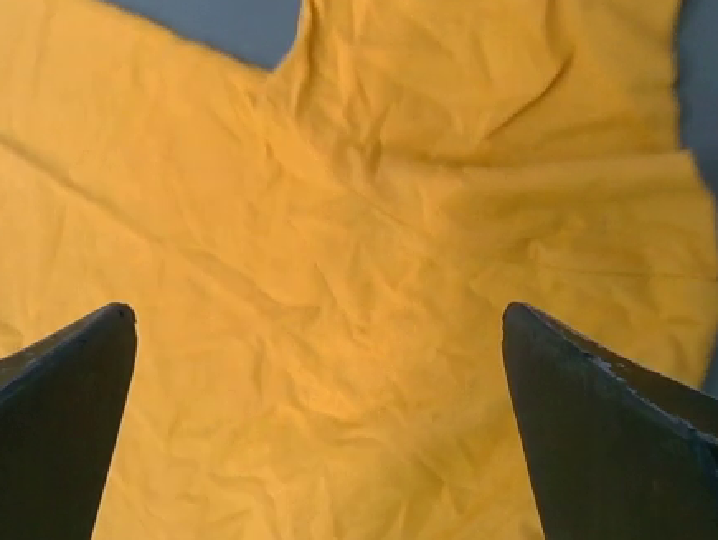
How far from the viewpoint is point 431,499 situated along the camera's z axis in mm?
256

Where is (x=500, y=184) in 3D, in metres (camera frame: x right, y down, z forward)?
(0.050, -0.031, 0.231)

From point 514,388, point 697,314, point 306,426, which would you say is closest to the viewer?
point 514,388

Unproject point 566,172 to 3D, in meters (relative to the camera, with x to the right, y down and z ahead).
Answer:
(0.070, -0.033, 0.218)

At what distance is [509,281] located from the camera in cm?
24.8

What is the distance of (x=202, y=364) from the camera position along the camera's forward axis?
1.008ft

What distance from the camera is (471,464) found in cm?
25.0

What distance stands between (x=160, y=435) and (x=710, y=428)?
0.28m

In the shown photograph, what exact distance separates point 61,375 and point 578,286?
18.3 cm

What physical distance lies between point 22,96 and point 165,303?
16.7 centimetres

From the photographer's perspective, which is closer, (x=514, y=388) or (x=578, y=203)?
(x=514, y=388)

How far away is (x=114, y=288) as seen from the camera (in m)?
0.33

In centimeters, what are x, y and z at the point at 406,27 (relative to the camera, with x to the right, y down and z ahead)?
(2.0, -10.2, 26.8)

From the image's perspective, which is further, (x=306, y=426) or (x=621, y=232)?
(x=306, y=426)

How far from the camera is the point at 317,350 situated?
28.1 cm

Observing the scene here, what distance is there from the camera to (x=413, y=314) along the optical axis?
26.3cm

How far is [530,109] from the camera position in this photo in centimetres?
24.7

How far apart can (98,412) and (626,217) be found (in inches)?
7.08

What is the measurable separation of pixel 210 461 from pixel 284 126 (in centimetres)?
15.8

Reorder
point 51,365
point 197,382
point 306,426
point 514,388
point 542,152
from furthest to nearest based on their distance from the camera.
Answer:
1. point 197,382
2. point 306,426
3. point 542,152
4. point 514,388
5. point 51,365

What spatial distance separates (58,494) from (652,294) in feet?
0.63

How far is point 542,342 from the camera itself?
0.13 metres

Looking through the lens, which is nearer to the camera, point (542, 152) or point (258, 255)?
point (542, 152)
